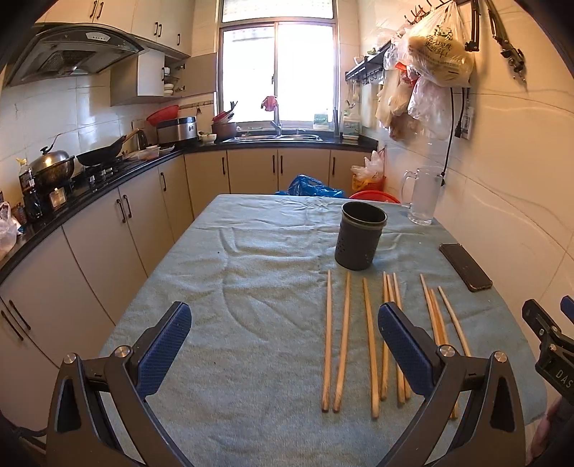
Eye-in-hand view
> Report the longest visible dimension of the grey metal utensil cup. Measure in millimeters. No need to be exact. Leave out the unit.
125
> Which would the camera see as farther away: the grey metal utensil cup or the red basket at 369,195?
red basket
